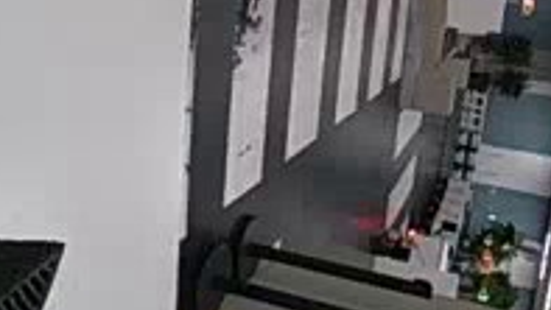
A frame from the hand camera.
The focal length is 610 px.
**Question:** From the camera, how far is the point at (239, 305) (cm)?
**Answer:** Approximately 275.9cm

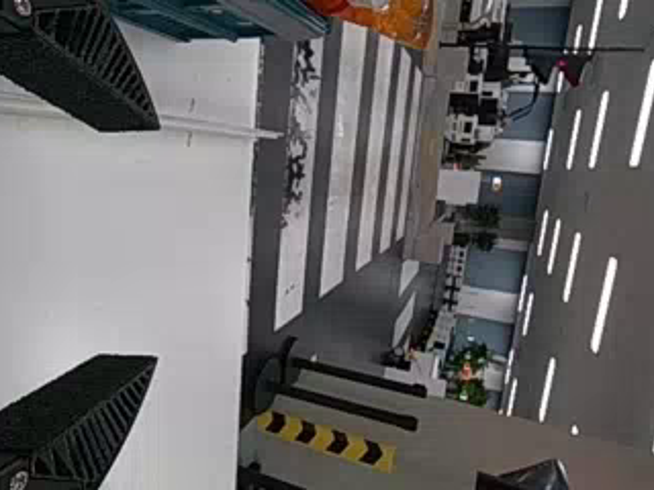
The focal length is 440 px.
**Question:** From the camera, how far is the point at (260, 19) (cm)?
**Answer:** Approximately 34.0cm

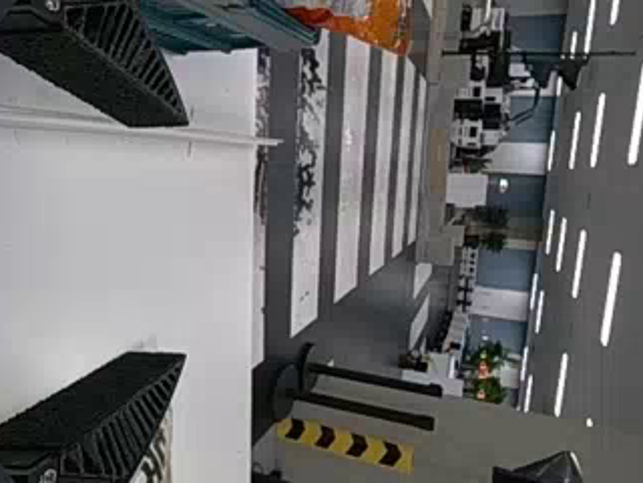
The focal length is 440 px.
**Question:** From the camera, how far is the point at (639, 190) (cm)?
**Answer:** Approximately 490.5cm

